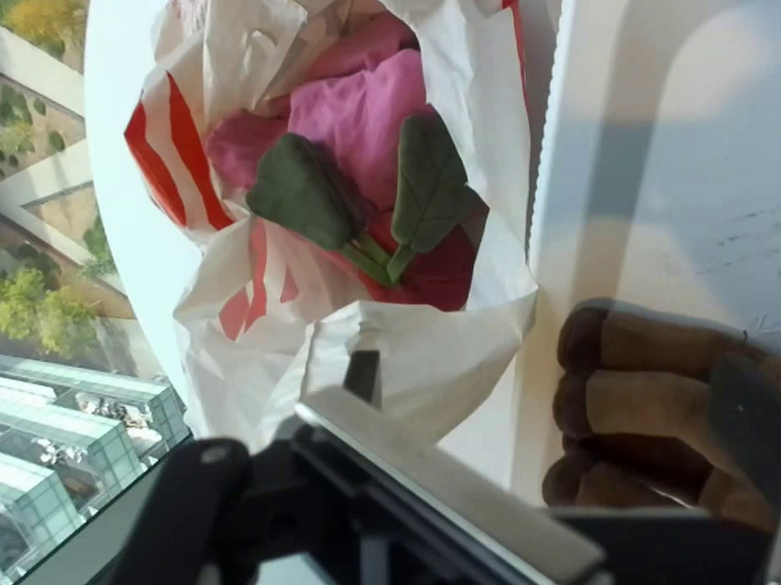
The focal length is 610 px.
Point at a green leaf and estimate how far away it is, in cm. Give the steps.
Location: (433, 201)
Edges: (396, 195), (474, 202)
Size in the image = √((474 - 396)² + (202 - 195)²) = 78 px
Actual size ≈ 4.2 cm
Distance = focal length × actual size / size in the image = 610 × 4.2 / 78 = 32.8 cm
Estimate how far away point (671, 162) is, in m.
0.24
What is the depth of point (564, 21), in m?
0.23
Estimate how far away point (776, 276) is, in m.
0.25
